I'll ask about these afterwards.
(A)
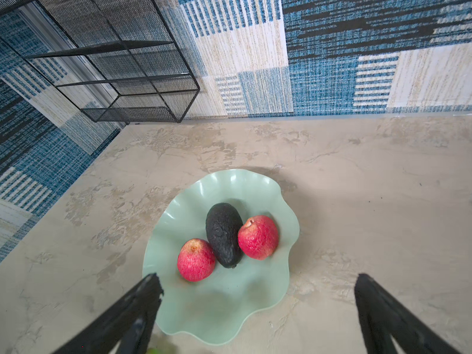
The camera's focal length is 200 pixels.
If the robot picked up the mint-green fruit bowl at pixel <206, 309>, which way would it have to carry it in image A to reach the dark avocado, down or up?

Up

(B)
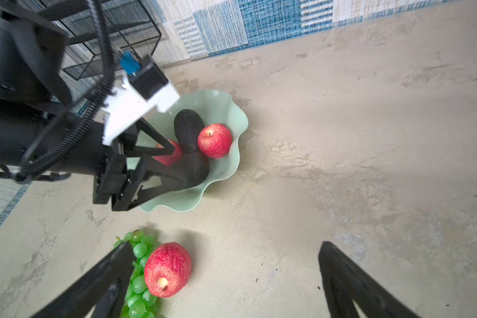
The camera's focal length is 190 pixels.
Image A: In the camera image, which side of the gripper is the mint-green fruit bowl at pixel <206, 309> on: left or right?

Left

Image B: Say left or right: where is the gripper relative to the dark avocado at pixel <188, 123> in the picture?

Right

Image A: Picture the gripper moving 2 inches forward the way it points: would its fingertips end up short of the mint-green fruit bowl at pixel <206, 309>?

Yep

